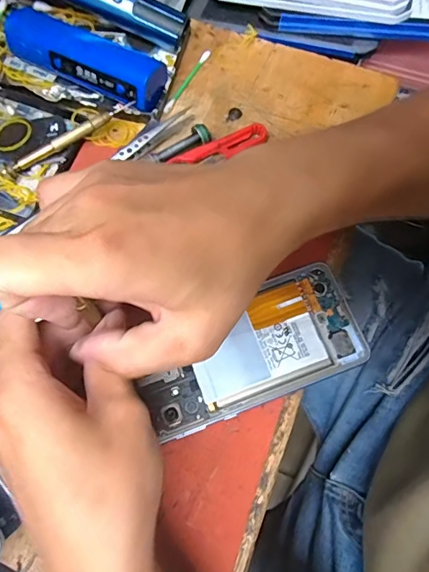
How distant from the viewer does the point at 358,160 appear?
0.22 meters

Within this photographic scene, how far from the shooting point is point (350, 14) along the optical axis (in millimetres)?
364

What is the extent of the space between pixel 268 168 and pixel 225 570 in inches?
8.89

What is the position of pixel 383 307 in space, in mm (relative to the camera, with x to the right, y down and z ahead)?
(163, 20, 429)

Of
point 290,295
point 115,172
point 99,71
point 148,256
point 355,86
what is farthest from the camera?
point 355,86

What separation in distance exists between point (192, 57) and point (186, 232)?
258mm

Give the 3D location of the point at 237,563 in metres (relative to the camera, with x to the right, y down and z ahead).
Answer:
(0.013, 0.161, 0.260)

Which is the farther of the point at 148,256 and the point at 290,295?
the point at 290,295

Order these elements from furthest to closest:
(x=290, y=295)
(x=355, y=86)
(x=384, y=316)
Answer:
(x=384, y=316)
(x=355, y=86)
(x=290, y=295)

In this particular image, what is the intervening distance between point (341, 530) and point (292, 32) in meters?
0.45

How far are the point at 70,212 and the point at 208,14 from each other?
0.31m

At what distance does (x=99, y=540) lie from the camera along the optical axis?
0.18m

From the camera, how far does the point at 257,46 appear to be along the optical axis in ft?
1.23

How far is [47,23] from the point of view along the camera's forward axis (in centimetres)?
33.9

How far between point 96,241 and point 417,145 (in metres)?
0.17

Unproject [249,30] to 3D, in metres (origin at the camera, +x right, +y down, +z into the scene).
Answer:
(0.031, -0.221, 0.377)

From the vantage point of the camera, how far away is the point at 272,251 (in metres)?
0.20

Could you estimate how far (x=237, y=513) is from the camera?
264mm

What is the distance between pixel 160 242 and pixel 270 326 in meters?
0.13

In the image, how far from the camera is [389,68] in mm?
403

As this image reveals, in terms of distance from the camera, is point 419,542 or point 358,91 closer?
point 419,542

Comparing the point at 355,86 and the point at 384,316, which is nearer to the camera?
the point at 355,86

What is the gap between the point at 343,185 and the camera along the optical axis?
21.5 cm
